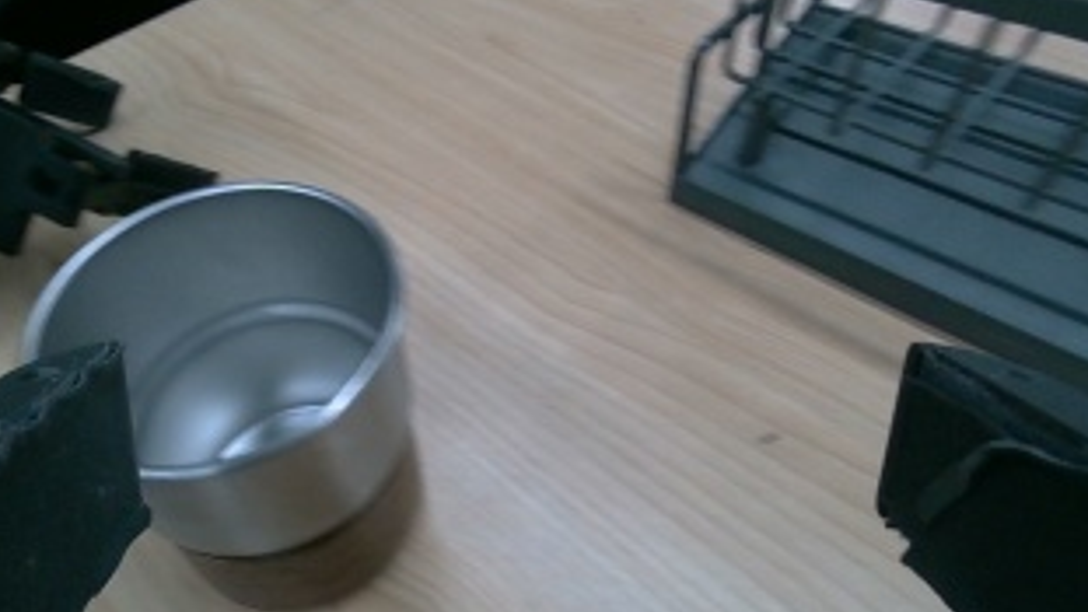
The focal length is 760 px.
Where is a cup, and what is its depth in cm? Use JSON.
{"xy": [229, 372], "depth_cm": 20.8}
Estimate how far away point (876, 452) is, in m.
0.210
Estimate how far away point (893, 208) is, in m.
0.244
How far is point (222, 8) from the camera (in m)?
0.419
